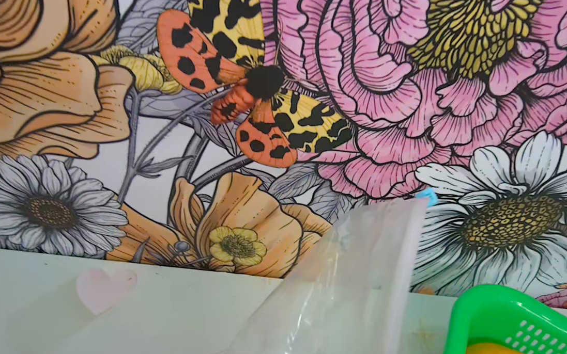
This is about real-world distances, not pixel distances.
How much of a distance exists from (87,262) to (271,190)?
204 mm

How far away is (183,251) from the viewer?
369 millimetres

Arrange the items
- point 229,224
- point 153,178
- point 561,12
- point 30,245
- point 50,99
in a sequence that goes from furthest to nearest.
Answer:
point 30,245 → point 229,224 → point 153,178 → point 50,99 → point 561,12

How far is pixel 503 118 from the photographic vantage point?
0.27 meters

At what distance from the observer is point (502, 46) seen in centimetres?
23.5

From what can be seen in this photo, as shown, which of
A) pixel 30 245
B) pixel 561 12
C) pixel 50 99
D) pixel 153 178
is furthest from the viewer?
pixel 30 245

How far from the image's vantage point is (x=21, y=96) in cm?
26.8

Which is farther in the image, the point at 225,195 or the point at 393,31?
the point at 225,195

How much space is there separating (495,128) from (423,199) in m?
0.09

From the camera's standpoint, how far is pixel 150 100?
0.27m

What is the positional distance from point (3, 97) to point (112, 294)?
182 mm

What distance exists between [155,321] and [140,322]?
13mm

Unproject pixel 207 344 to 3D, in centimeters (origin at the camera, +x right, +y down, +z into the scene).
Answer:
(-6.8, 14.8, 33.2)

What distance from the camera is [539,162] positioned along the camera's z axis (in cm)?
29.5

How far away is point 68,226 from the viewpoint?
34.9cm

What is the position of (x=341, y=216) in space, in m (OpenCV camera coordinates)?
(0.059, 0.037, 0.339)

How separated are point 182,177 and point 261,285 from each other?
0.481 ft

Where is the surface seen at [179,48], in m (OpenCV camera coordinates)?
(-0.067, -0.079, 0.243)

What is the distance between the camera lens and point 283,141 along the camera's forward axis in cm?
28.6

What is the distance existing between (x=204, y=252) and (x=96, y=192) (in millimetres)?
110

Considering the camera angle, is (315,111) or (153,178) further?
(153,178)

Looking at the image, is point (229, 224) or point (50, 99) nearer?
point (50, 99)

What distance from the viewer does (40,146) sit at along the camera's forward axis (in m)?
0.29
